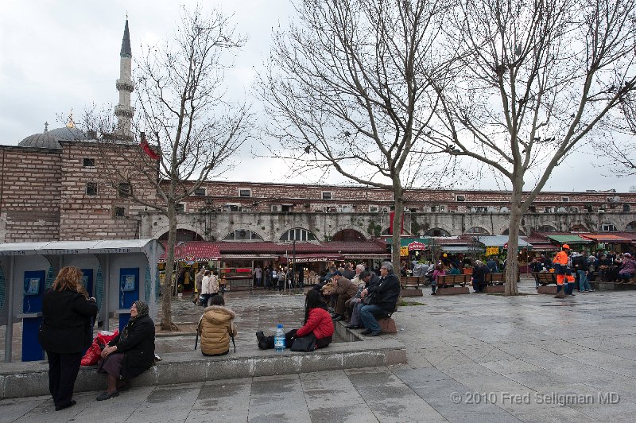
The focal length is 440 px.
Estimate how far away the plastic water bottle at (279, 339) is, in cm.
612.1
